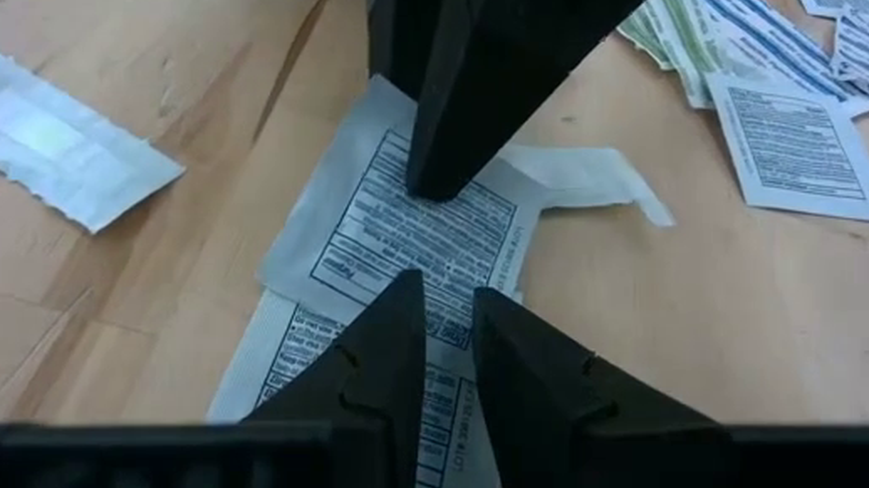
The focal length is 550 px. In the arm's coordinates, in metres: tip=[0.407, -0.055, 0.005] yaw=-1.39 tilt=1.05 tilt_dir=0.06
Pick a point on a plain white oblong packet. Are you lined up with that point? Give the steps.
Plain white oblong packet: pixel (31, 134)
Going straight down, the gripper lands at: (445, 308)
Offset right in the image ≈ -0.092 m
Offset up in the image ≈ 0.032 m
Image right, in the arm's axes = (cos(yaw), sin(yaw)) = (cos(-1.39), sin(-1.39)) = (0.180, -0.984)
Image up, in the arm's axes = (-sin(yaw), cos(yaw)) = (0.984, 0.180)
Move = offset right × image right + offset up × image up = -0.092 × (0.180, -0.984) + 0.032 × (0.984, 0.180) = (0.015, 0.096) m
Goal = tip + move = (0.407, -0.055) + (0.015, 0.096) = (0.422, 0.041) m
Length of the move = √(0.015² + 0.096²) = 0.097 m
Lined up (within 0.02 m)? 0.097 ≥ 0.02, so no
